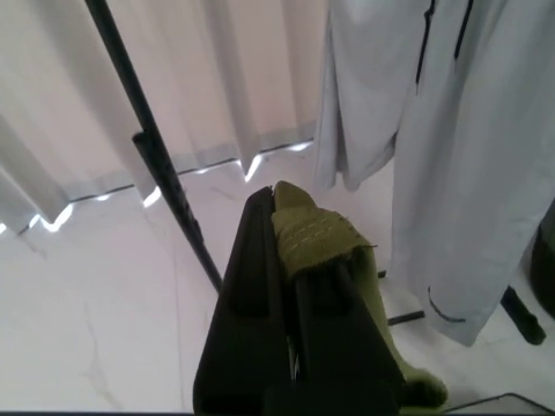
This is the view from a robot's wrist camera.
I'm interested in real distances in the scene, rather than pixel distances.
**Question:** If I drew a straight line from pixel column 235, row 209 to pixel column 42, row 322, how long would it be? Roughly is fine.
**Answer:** Roughly 30 inches.

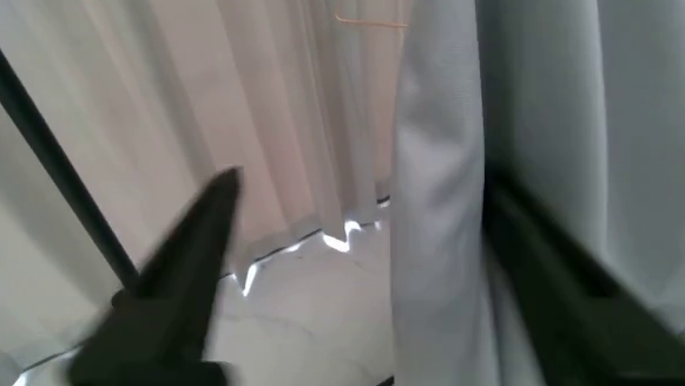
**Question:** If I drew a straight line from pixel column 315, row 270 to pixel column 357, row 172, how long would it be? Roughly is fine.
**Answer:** Roughly 15 inches.

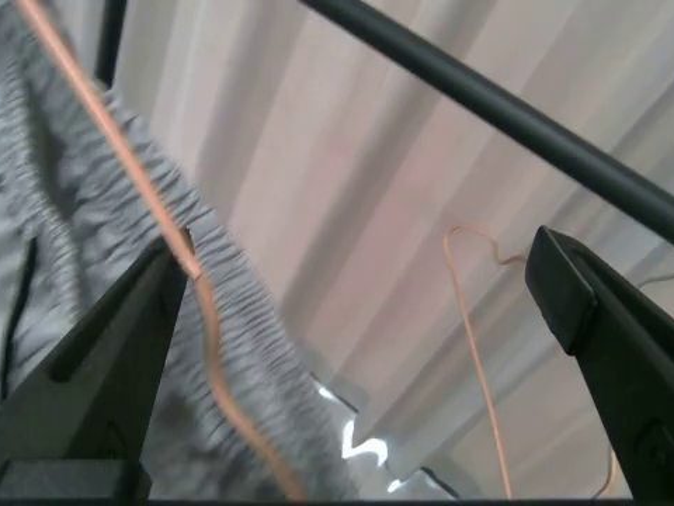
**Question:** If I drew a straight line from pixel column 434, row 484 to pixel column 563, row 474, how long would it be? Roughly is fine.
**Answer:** Roughly 15 inches.

